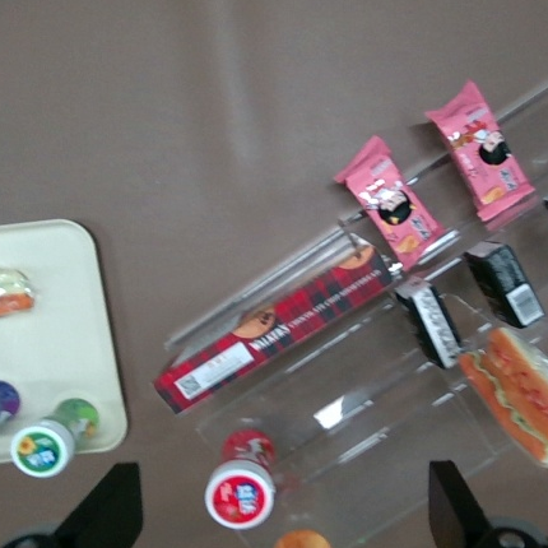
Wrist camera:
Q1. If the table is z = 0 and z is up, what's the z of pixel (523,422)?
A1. It's 229mm up.

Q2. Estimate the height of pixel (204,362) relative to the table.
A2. It's 113mm up.

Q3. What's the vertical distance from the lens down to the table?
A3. The camera is at 547mm.

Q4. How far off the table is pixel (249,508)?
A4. It's 171mm up.

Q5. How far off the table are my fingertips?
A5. I'd estimate 402mm.

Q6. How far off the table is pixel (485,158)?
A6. It's 68mm up.

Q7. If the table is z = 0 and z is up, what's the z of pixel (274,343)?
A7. Its height is 113mm.

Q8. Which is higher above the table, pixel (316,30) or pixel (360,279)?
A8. It's pixel (360,279).

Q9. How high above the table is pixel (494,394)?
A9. It's 198mm up.

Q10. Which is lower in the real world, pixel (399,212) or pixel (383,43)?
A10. Pixel (383,43) is lower.

